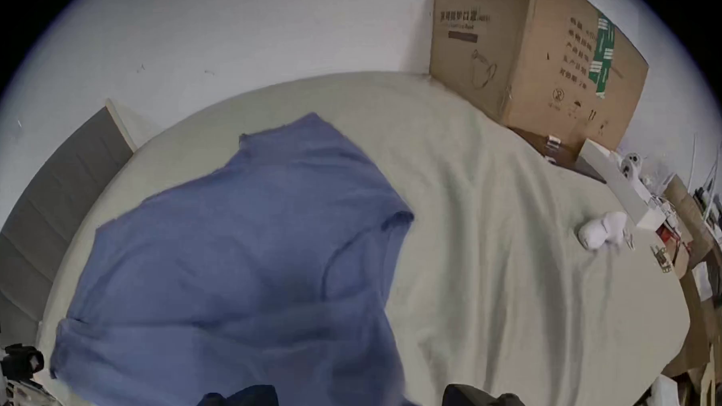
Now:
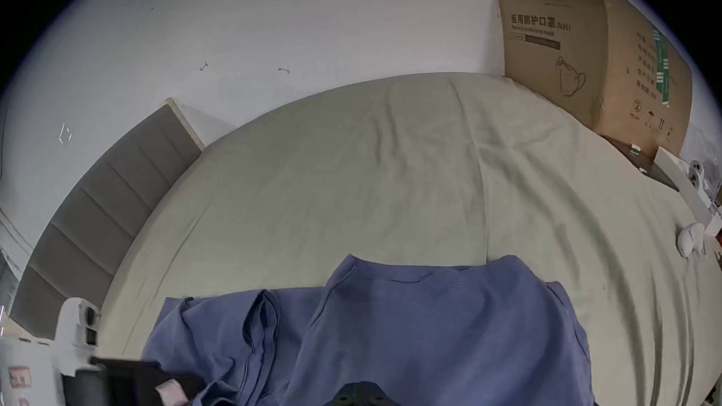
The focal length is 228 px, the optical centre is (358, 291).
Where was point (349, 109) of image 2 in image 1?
[245, 117]
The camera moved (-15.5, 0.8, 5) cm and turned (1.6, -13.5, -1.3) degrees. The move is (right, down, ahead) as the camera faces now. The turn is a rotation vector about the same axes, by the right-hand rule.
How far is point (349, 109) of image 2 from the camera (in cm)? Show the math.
Same point in image 1: (245, 117)
Lens distortion: too large to triangulate
Depth by eye: about 46.1 cm
